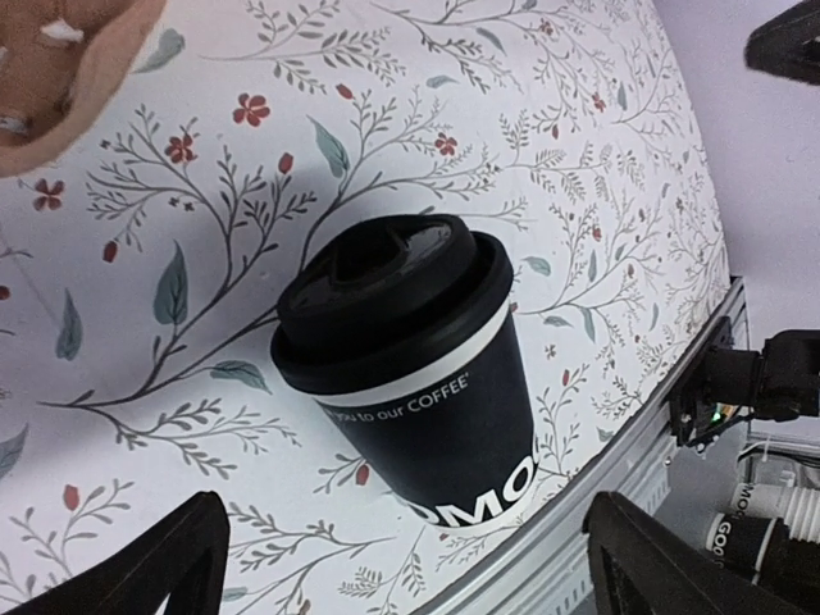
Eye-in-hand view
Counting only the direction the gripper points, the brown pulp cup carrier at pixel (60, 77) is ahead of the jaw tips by 0.09 meters.
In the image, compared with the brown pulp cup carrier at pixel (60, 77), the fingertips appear lower.
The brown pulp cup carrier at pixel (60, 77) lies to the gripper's left.
